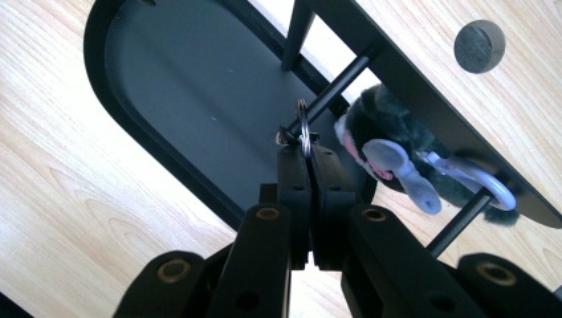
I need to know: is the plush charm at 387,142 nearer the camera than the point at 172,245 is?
yes
